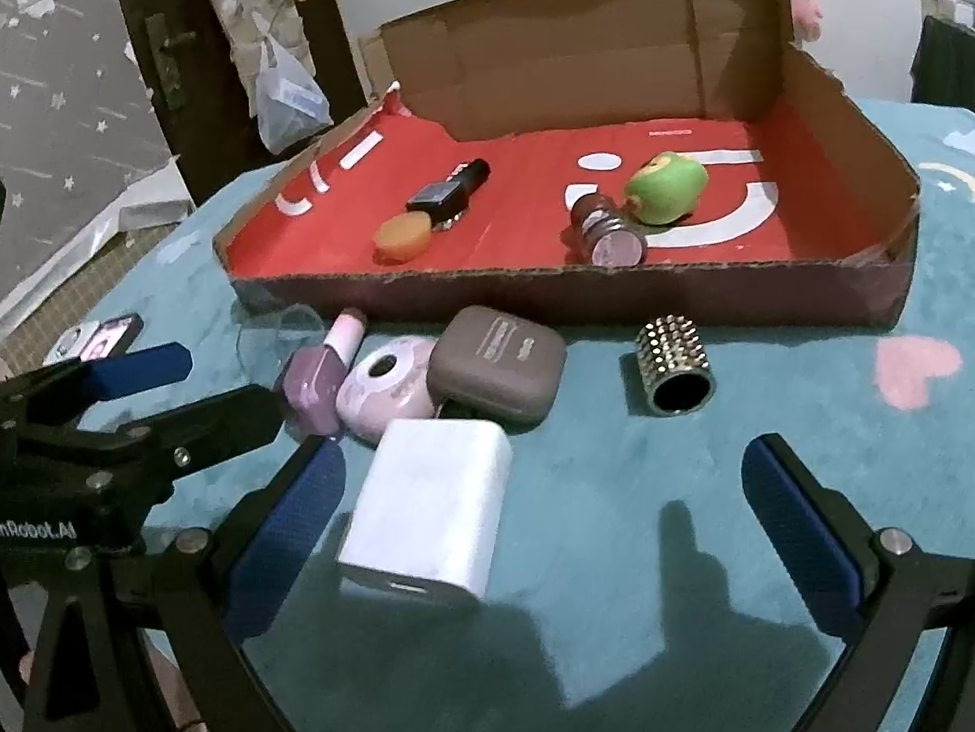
nearer of the white block at pixel (432, 491) and the bottle at pixel (314, 373): The white block.
the studded cylinder at pixel (673, 363)_width: 2.4 centimetres.
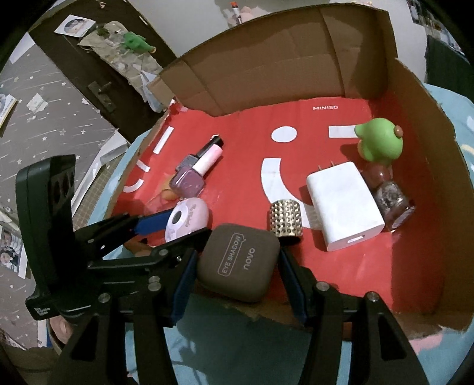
nearer of the studded gold cylinder at pixel (285, 211) and the white charger block at pixel (344, 203): The white charger block.
the studded gold cylinder at pixel (285, 211)_width: 2.4 centimetres.
